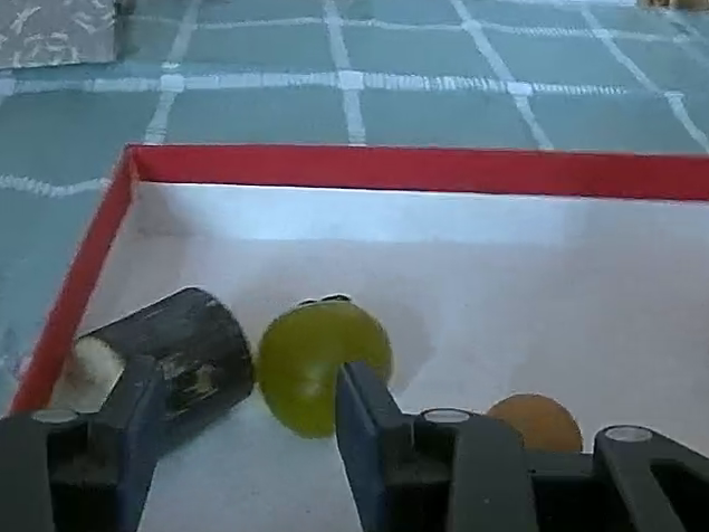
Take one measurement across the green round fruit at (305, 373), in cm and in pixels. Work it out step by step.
Physical size ≈ 3.4 cm
Endpoints: (270, 407), (369, 314)
Apparent size = √((369 - 270)² + (407 - 314)²) = 136 px
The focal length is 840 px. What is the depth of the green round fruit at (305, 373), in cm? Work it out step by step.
Depth = focal length × physical size / apparent size = 840 × 3.4 / 136 = 21.0 cm
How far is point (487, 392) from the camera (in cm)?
22.7
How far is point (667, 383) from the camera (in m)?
0.226
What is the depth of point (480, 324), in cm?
25.4
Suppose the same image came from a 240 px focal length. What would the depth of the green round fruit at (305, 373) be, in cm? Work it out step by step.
Depth = focal length × physical size / apparent size = 240 × 3.4 / 136 = 6.0 cm
